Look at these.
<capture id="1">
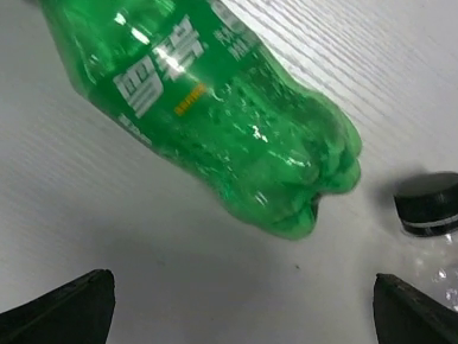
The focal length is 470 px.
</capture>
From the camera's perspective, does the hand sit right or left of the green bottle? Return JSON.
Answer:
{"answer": "right"}
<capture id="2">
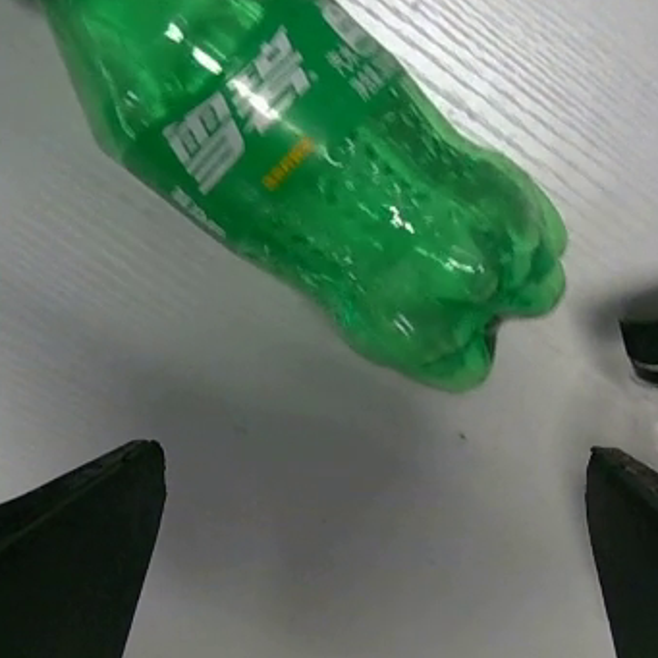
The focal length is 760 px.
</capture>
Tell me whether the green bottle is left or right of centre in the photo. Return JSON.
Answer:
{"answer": "left"}
